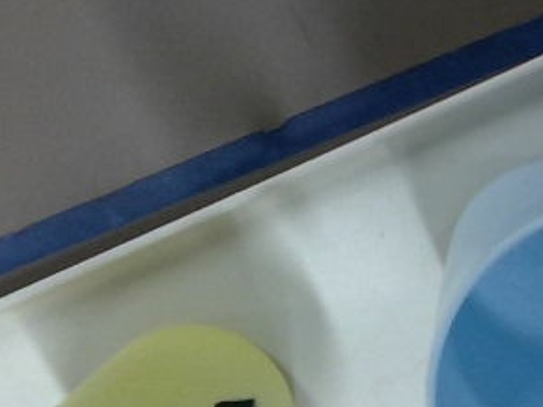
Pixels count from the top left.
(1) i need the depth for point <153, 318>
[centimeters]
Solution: 25.2 centimetres
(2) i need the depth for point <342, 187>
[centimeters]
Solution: 23.7 centimetres
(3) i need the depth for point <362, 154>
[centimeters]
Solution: 23.3 centimetres
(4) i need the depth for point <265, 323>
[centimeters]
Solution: 24.9 centimetres
